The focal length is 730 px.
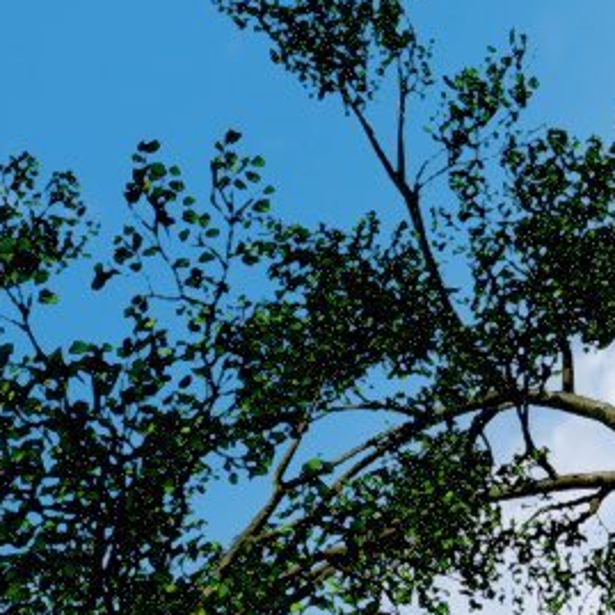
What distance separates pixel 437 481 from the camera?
55.3ft

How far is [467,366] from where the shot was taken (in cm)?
1337

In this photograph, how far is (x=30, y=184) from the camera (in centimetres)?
1522

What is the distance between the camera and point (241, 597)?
5735 mm

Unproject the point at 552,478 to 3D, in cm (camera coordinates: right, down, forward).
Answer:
(807, 562, 2283)

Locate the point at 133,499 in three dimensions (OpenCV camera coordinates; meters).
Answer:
(-1.39, 1.61, 6.34)

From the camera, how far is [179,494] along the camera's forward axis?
687cm

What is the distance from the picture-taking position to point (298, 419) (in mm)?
6637

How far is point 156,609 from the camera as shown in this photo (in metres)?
14.6

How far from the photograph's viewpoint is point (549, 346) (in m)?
20.6

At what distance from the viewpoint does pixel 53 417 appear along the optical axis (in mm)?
6430
